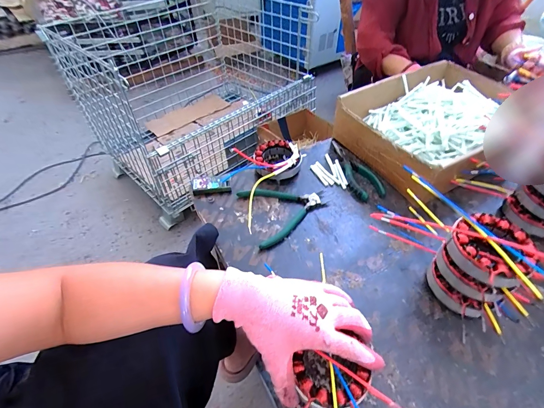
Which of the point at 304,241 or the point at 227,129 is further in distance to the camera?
the point at 227,129

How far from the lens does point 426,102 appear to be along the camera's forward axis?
59.7 cm

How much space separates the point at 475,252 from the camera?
33.3 cm

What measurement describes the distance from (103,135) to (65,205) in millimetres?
350

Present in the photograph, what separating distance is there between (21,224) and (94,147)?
1.636 feet

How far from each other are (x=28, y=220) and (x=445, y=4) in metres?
1.72

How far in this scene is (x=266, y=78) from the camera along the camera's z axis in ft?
5.14

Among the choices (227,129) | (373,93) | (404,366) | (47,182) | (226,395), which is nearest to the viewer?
(404,366)

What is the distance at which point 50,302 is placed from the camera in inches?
11.68

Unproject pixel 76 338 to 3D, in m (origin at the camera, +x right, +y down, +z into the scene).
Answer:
(-0.205, 0.141, 0.312)

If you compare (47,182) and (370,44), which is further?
(47,182)

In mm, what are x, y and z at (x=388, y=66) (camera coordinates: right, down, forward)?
(328, -386, 839)

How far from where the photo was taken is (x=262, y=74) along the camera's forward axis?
1573 millimetres

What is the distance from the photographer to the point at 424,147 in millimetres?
556

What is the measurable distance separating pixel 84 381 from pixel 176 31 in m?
1.71

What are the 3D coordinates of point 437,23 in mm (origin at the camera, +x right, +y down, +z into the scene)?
(481, -523, 866)

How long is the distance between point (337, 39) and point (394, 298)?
1909mm

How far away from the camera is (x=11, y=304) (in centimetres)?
28.2

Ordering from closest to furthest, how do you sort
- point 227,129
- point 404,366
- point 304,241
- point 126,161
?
point 404,366
point 304,241
point 227,129
point 126,161

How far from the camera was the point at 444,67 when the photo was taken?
0.66m

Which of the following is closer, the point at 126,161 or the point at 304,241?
the point at 304,241

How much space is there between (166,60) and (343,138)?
1.65 metres

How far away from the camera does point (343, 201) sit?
509mm
